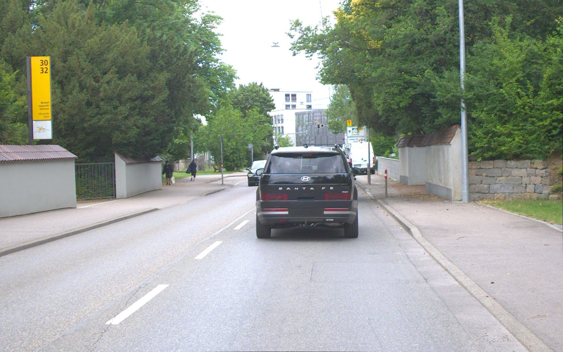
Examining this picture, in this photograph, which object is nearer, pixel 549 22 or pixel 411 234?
pixel 411 234

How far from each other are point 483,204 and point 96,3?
2692cm

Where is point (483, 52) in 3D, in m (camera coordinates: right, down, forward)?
(6.15, -3.57, 30.22)

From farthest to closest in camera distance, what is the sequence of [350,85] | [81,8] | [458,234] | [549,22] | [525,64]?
[81,8] → [350,85] → [549,22] → [525,64] → [458,234]

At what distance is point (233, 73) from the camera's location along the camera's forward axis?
79.3m

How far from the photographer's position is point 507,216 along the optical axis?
24.1 metres

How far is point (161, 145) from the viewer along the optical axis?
45.3 meters

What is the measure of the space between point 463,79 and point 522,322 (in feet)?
65.8

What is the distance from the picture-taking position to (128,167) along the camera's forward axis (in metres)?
43.0

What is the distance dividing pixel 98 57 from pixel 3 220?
17340 millimetres

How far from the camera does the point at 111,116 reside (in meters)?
41.4

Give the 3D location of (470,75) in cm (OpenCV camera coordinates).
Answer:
(538, -271, 2828)

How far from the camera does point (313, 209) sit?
17434mm

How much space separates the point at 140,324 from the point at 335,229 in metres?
8.38

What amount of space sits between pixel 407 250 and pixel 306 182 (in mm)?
2097

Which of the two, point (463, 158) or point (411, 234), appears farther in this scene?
point (463, 158)

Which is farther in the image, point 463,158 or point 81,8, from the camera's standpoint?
point 81,8

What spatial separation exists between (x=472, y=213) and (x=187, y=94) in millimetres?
23267

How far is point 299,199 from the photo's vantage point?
685 inches

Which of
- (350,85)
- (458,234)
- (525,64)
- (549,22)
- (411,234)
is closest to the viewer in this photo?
(458,234)

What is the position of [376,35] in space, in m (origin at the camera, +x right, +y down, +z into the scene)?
(2.96, -4.15, 30.56)

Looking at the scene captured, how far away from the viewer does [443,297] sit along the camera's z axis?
11392 millimetres

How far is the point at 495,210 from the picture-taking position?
26747 mm
